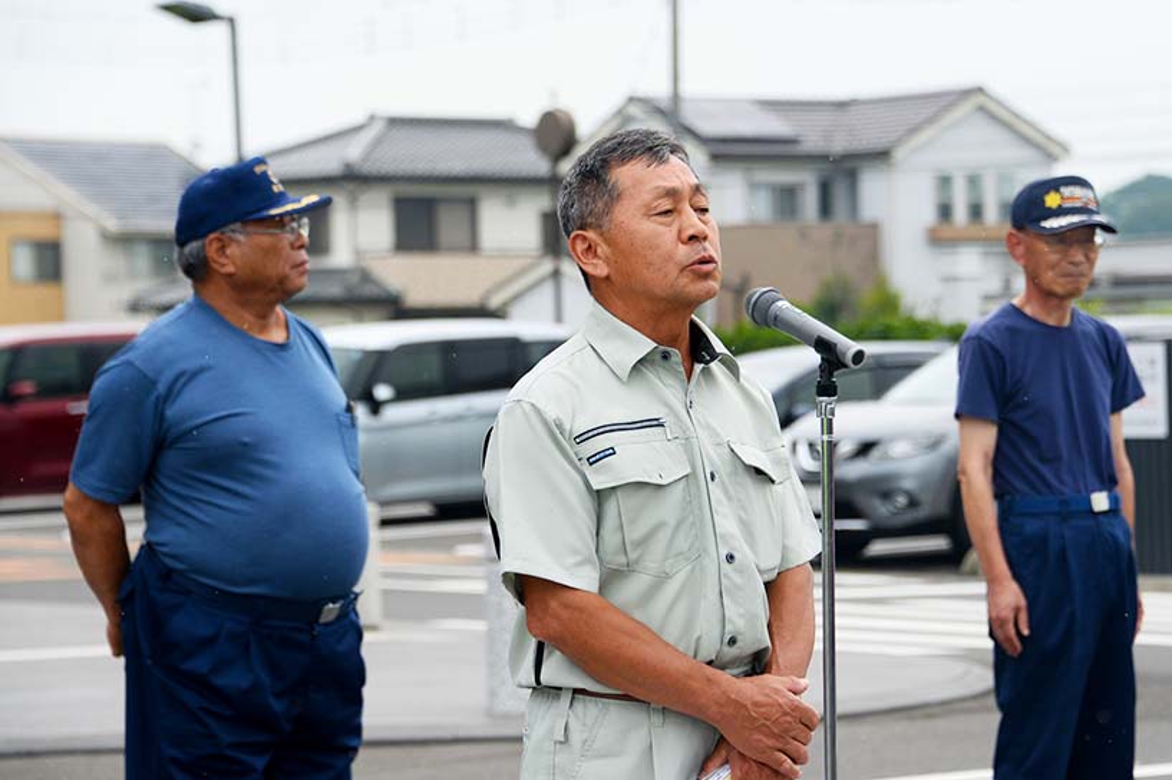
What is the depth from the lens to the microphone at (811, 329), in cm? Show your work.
Edges: (746, 297), (865, 356)
Actual size across the view ~ 23.7 cm
Size in pixels = sqrt((865 - 746)**2 + (356 - 297)**2) = 133 px
Focal length ~ 2180 px
Distance = focal length * actual size / size in pixels = 2180 * 23.7 / 133 = 388.5 cm
